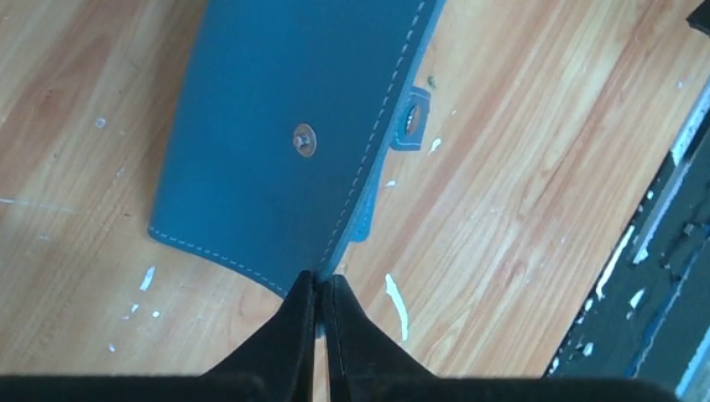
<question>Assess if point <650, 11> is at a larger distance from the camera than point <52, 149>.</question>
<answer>yes</answer>
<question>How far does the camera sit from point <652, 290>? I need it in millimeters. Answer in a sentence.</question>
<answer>From where the picture was taken, point <652, 290> is about 325 mm away.</answer>
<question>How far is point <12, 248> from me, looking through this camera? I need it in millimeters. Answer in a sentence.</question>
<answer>Point <12, 248> sits 157 mm from the camera.</answer>
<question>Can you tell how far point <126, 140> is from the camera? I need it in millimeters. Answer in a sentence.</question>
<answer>Point <126, 140> appears at a camera distance of 167 mm.</answer>
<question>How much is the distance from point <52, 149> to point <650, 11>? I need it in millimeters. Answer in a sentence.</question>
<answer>The direct distance between point <52, 149> and point <650, 11> works out to 279 mm.</answer>
